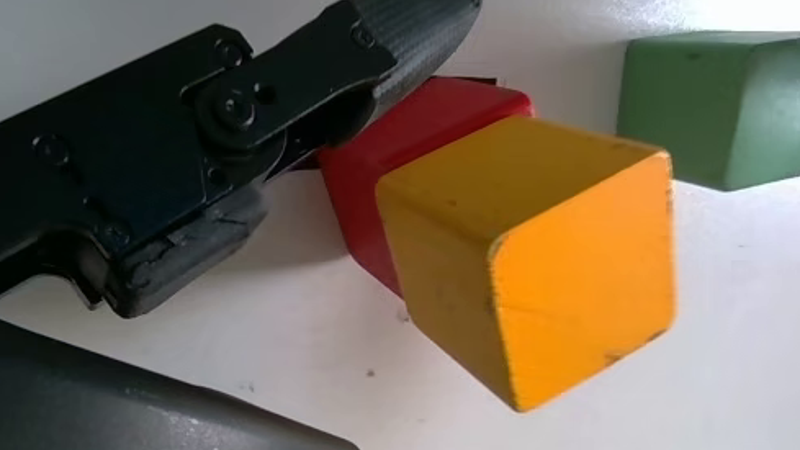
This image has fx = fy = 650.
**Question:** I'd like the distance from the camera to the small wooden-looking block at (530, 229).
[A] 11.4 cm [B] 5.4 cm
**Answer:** A

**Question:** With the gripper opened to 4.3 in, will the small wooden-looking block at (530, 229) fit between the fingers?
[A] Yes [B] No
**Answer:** A

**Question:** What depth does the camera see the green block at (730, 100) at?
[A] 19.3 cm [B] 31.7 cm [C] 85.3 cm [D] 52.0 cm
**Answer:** A

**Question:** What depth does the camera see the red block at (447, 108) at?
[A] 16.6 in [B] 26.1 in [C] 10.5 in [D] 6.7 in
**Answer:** D

